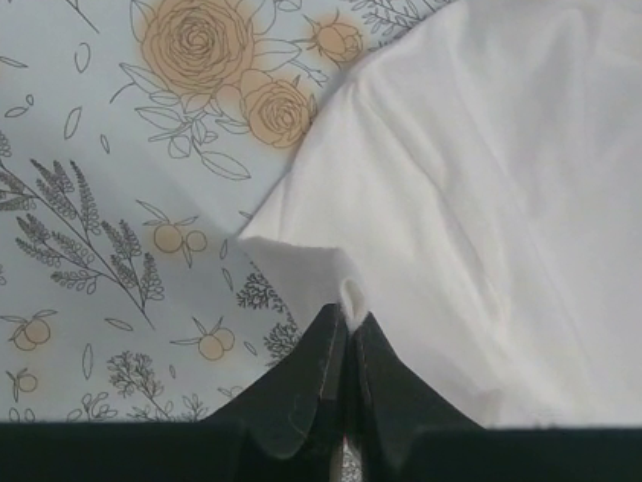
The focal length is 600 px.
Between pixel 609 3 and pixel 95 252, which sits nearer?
pixel 95 252

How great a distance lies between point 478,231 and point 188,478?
0.24 metres

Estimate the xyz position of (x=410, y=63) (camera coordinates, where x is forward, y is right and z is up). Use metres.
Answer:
(0.248, 0.038, 0.074)

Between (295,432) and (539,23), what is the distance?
23.8 cm

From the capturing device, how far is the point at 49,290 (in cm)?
23.2

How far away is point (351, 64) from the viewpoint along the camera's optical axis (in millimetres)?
250

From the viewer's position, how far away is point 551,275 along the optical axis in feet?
0.90

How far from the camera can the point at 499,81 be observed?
0.27 metres

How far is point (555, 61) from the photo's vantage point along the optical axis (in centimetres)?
26.2

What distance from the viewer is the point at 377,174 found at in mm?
249

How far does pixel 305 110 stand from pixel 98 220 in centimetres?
9.2

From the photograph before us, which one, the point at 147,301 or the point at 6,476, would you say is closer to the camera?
the point at 6,476

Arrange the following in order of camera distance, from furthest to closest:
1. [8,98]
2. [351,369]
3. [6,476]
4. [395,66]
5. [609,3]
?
[609,3], [395,66], [8,98], [351,369], [6,476]

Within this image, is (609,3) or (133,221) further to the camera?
(609,3)

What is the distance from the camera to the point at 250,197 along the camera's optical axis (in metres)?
0.24

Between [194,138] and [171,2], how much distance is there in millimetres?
52

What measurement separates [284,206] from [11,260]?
10.4cm

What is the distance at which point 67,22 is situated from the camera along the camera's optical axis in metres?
0.23

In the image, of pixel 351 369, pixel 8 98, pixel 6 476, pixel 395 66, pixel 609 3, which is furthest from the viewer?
pixel 609 3

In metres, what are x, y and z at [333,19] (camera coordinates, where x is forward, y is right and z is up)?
(0.247, 0.005, 0.091)

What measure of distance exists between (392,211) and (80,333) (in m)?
0.13

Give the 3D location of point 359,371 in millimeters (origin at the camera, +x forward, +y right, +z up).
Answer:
(104, 7, -23)

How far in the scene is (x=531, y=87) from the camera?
10.56 inches
